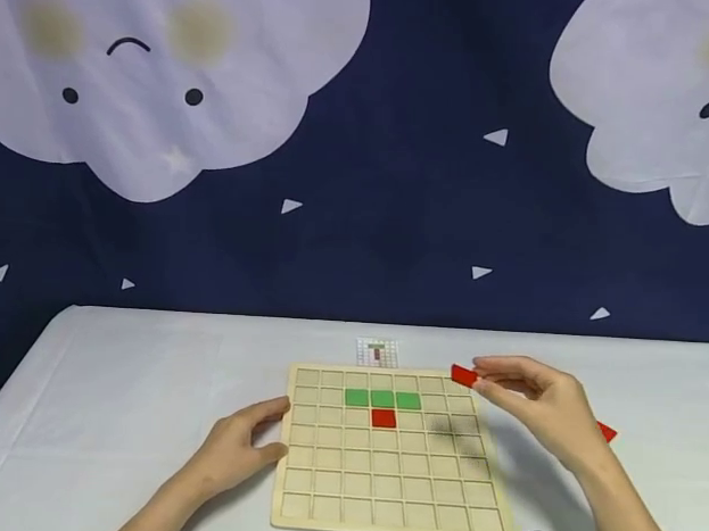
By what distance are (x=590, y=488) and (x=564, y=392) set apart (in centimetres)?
8.3

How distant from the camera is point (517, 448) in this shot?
1.893 ft

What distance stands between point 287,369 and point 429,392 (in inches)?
6.66

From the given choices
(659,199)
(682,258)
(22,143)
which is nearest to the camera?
(22,143)

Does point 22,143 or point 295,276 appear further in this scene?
point 295,276

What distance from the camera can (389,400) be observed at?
0.62 meters

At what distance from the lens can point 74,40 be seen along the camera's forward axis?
19.05 inches

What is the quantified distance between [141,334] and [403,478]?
0.39 m

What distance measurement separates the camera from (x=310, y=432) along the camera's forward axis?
0.57m

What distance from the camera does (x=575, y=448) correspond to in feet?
1.50

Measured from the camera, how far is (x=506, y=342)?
757 mm

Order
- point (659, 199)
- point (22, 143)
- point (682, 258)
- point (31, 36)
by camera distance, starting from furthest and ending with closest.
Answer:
1. point (682, 258)
2. point (659, 199)
3. point (22, 143)
4. point (31, 36)

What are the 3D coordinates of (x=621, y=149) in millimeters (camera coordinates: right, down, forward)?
(252, -123, 563)

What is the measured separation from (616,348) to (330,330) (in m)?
0.38

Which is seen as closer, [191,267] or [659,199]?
[659,199]

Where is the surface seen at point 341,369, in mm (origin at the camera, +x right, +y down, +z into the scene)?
(-17, 141, 655)

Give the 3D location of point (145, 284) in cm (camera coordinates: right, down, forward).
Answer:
(-28.8, 2.8, 70.3)

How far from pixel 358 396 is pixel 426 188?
0.895 ft

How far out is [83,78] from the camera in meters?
0.51

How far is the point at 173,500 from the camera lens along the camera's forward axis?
0.44m

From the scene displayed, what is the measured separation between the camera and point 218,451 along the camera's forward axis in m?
0.48

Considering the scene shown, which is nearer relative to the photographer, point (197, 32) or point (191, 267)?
point (197, 32)

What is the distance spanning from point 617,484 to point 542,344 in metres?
0.33
